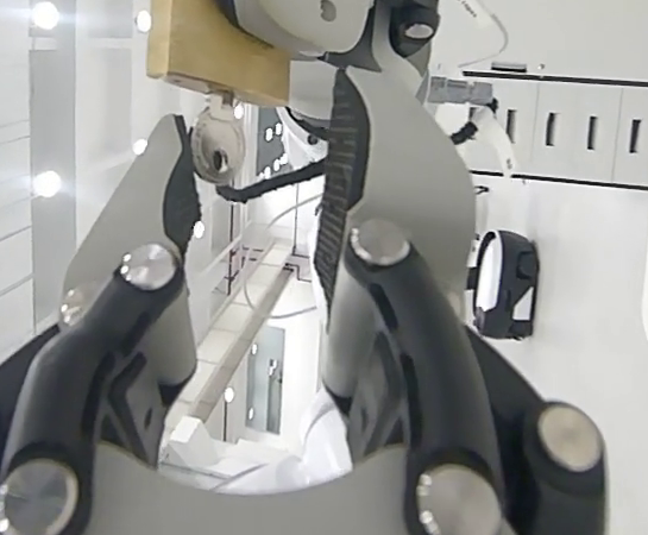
**Hey, which is nearer the camera, the surface at (565, 55) or the surface at (96, 88)? Tell me briefly.**
Should be the surface at (565, 55).

**I'm trying to figure out if the surface at (359, 518) or the lock at (189, 17) is closer to the camera. Which? Tell me briefly.**
The surface at (359, 518) is in front.

**Is the surface at (225, 329) nearer the camera than the surface at (18, 505) is? Write 1 for yes and 0 for no.**
0

**Guess how far the surface at (339, 307) is from the lens. Use centimetres. Tell me briefly.**
About 11.1 cm from the camera.

**Guess how far the surface at (554, 75) is from the lens. Use centimetres. Tell me briefly.**
Close to 187.1 cm.

**Tell me how far it is between the surface at (339, 307) and the lock at (189, 17). Use centimetres. Tell me briefly.**
approx 9.2 cm

